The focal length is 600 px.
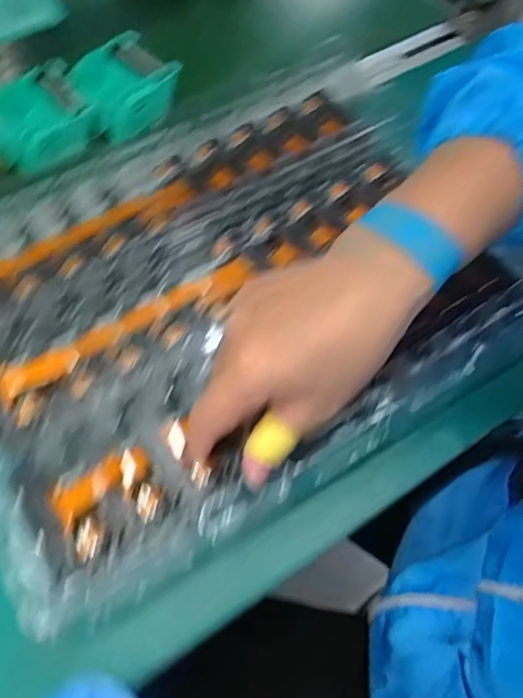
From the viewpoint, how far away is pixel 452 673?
1.343ft

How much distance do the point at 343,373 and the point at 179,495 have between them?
11.1cm

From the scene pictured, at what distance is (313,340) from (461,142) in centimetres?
12.7

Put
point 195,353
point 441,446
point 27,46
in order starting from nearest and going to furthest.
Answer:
point 195,353 < point 441,446 < point 27,46

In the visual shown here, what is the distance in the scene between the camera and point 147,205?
0.44 m

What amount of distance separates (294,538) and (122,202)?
0.27m

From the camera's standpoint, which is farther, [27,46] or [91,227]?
[27,46]

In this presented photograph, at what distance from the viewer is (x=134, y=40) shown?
0.55 m

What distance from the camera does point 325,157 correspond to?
0.44 m

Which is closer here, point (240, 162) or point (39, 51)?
point (240, 162)

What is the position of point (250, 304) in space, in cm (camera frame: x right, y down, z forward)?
(-0.6, -2.2, 29.3)

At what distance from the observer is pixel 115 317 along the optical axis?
397 mm

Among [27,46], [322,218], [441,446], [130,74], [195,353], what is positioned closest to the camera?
[195,353]

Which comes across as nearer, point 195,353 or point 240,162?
point 195,353

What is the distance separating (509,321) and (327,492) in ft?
0.54

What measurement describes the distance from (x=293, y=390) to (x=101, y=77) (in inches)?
15.99

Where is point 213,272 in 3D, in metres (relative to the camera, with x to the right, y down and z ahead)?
(-0.034, -0.053, 0.415)

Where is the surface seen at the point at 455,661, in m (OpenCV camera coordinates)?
(0.130, 0.210, 0.413)

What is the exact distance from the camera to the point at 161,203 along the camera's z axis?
44.6 cm

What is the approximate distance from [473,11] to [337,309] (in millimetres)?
480

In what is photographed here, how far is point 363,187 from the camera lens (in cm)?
45.7

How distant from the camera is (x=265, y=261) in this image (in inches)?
17.01

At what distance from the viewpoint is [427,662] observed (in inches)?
16.67
